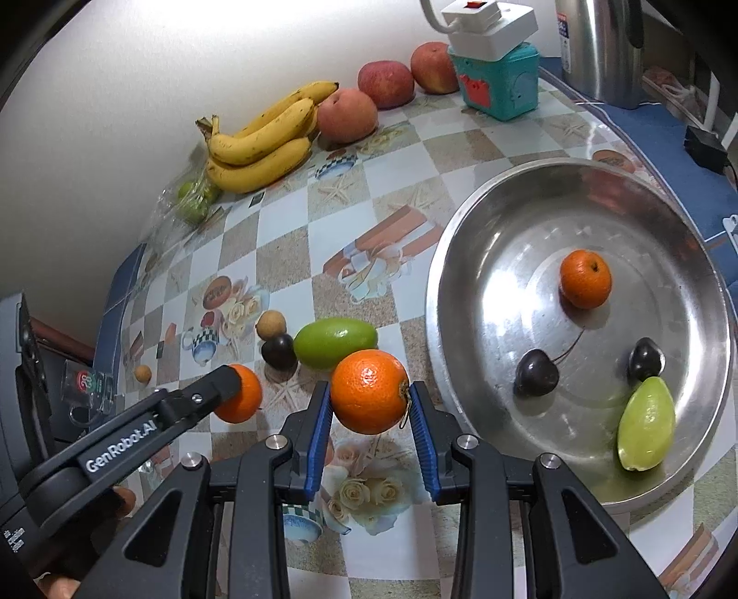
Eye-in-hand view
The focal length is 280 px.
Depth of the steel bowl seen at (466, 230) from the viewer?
0.172 meters
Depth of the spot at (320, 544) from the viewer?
0.158 meters
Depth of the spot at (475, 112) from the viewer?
0.245 meters
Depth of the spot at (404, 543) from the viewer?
0.141 meters
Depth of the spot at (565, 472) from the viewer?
0.056 meters
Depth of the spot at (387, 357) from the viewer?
0.116 meters
